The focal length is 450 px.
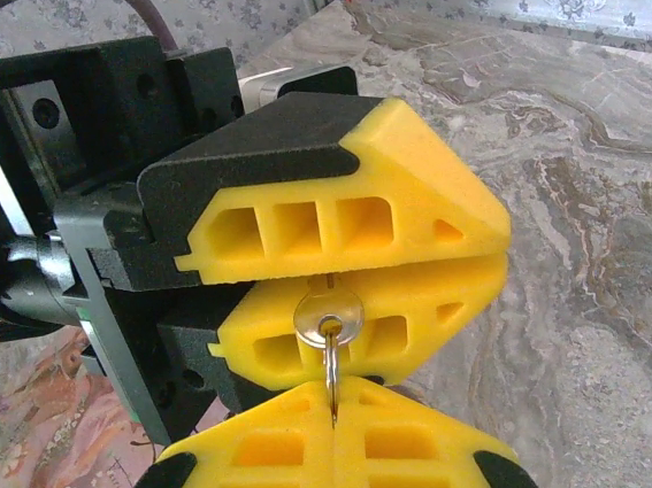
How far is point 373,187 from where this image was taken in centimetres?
7.9

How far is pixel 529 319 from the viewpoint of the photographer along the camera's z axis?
0.30 metres

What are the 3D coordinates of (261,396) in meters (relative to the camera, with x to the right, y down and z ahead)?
(-0.015, 0.035, 0.104)

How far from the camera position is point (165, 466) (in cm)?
6.2

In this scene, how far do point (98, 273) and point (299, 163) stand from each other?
0.05m

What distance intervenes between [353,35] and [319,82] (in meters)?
0.52

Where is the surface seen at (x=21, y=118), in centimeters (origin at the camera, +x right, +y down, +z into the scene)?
(-5.9, -2.4, 8.6)

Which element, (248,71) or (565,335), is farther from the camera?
(248,71)

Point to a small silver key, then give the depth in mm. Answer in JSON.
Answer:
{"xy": [328, 317], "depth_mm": 91}

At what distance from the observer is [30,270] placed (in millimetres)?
108

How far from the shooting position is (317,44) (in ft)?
2.09

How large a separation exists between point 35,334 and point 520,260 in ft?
1.00

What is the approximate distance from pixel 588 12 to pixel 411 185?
52.1 centimetres

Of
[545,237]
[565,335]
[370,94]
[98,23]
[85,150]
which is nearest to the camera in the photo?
[85,150]

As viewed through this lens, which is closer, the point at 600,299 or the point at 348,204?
the point at 348,204

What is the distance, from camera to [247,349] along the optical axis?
0.315 feet

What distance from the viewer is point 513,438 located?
262 millimetres

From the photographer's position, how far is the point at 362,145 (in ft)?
0.25
